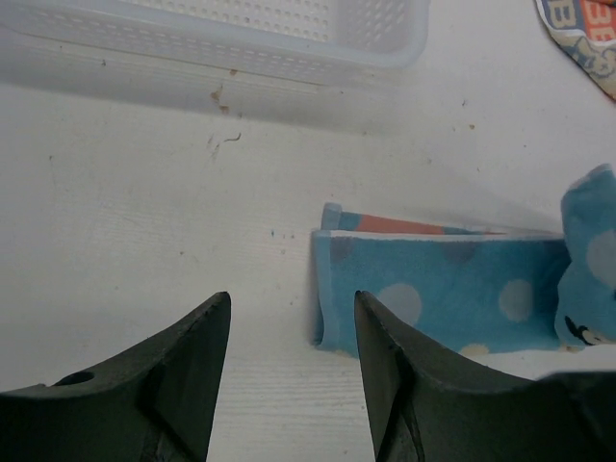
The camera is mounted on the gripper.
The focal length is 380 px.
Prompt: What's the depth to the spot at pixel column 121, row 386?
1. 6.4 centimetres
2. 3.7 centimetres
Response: 1

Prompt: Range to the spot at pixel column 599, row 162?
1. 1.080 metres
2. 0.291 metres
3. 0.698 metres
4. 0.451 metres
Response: 4

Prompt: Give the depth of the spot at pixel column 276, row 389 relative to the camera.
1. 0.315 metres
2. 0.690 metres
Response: 1

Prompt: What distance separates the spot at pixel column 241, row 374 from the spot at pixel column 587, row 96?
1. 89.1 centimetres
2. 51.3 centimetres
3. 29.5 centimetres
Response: 2

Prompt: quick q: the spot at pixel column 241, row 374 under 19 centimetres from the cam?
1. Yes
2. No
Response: 2

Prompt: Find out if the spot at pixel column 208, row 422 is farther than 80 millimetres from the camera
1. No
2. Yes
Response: 2

